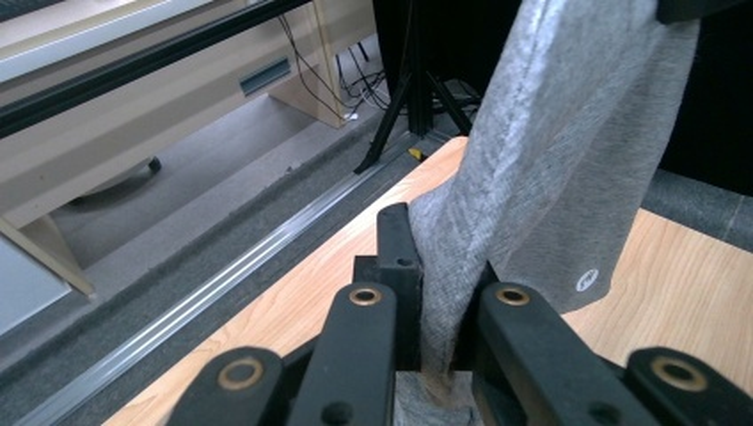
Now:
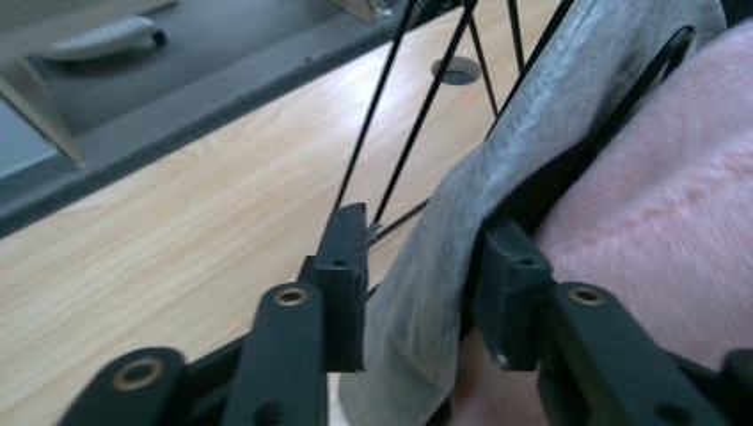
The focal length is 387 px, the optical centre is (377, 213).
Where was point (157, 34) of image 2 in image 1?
[152, 162]
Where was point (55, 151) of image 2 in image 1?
[69, 289]
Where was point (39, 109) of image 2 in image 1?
[55, 253]
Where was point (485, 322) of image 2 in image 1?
on the gripper
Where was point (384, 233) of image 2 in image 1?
hidden
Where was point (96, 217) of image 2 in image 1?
[153, 408]
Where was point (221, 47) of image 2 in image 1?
[210, 166]
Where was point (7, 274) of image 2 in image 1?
out of view
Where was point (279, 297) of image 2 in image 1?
on the gripper
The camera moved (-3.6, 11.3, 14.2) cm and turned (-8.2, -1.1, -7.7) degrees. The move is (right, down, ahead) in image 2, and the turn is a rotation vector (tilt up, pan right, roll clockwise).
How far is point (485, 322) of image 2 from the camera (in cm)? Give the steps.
Same point in image 1: it moves with the camera, so can't triangulate
Estimated depth ≈ 8.7 cm
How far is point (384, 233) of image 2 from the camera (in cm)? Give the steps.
Same point in image 1: hidden, so can't triangulate
Estimated depth ≈ 27.7 cm
